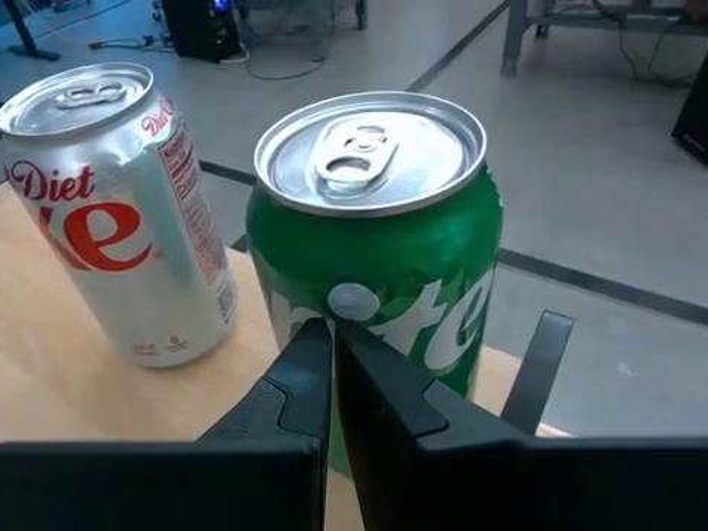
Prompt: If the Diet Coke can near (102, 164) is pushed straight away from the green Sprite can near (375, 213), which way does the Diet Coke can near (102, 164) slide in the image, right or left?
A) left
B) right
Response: A

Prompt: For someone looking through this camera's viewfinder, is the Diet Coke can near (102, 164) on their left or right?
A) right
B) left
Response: B

